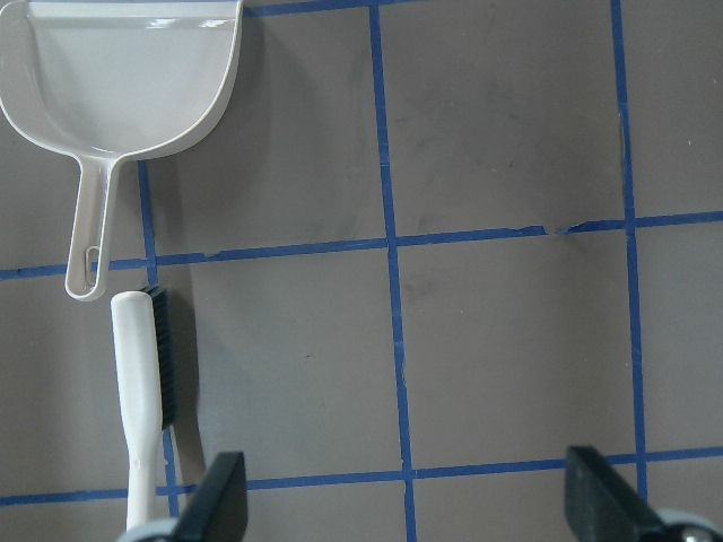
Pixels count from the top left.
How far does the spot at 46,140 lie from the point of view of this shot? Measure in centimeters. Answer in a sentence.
The range from the camera to the spot at 46,140 is 49.6 cm.
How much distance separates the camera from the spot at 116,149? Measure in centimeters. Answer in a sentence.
The camera is separated from the spot at 116,149 by 52.1 cm.
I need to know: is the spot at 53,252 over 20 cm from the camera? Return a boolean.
True
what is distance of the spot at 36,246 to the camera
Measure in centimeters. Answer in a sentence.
The camera is separated from the spot at 36,246 by 52.9 cm.
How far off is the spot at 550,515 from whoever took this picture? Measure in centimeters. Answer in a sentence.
The spot at 550,515 appears at a camera distance of 53.2 cm.
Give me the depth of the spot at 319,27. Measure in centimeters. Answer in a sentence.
The range from the camera to the spot at 319,27 is 50.9 cm.
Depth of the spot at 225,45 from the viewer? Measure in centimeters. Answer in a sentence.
The z-distance from the camera to the spot at 225,45 is 51.1 cm.
